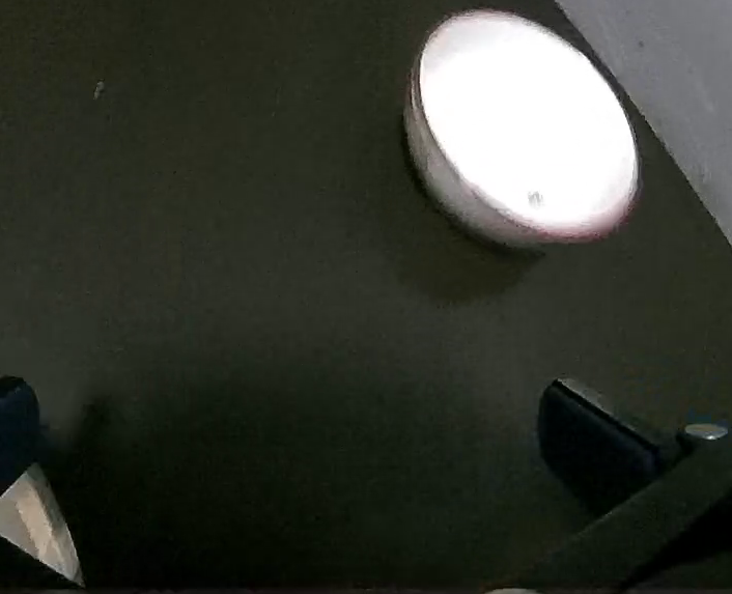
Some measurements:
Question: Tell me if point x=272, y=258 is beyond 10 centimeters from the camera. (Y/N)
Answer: Y

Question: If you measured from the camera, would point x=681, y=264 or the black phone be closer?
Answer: This image doesn't seem to have a black phone in it.

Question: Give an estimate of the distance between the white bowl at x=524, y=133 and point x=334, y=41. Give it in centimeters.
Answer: 8.2 centimeters

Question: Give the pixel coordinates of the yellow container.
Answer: I'd need a view that shows the yellow container, and this one doesn't.

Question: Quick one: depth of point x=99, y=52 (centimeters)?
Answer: 24.6 centimeters

